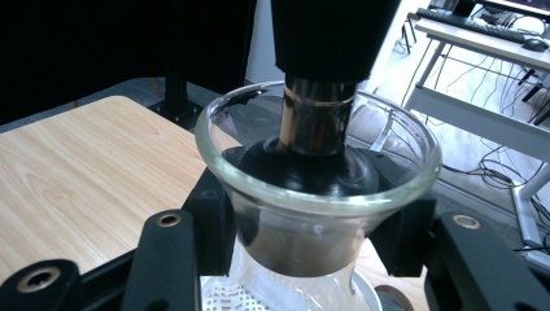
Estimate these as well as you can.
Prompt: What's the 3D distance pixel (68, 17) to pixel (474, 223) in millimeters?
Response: 1243 mm.

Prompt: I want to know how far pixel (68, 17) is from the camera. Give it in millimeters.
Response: 941 mm.

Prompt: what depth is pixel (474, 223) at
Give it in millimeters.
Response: 67 mm.

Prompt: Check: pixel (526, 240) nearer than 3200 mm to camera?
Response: Yes.

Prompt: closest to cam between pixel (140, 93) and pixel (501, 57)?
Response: Pixel (501, 57).

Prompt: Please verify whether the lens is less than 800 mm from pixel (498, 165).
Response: No.

